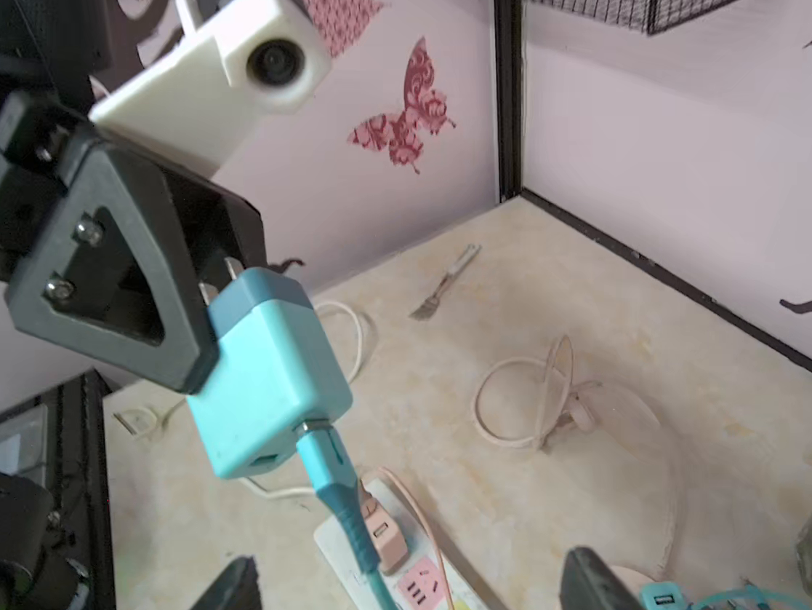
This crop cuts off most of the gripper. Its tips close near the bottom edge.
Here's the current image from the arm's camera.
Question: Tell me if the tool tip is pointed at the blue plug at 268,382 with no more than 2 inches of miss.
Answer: yes

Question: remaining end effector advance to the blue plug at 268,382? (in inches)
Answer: Around 1.9 inches forward.

